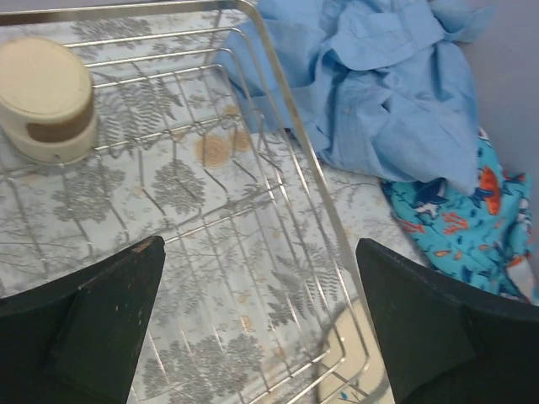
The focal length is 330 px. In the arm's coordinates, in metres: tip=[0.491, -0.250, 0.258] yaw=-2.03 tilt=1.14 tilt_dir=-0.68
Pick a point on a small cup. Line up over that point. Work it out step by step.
Small cup: pixel (47, 113)
Where the gripper would land: (169, 263)
Error right in the image ~ -0.110 m
Error up in the image ~ 0.096 m
Image right, in the arm's axes = (cos(yaw), sin(yaw)) = (cos(-2.03), sin(-2.03)) = (-0.443, -0.896)
Image up, in the arm's axes = (-sin(yaw), cos(yaw)) = (0.896, -0.443)
Move = error right * image right + error up * image up = -0.110 * (-0.443, -0.896) + 0.096 * (0.896, -0.443) = (0.135, 0.056) m
Target = tip + move = (0.491, -0.250) + (0.135, 0.056) = (0.626, -0.194) m
Length of the move = sqrt(0.135**2 + 0.056**2) = 0.146 m
Lined up already (within 0.02 m)? 0.146 >= 0.02, so no
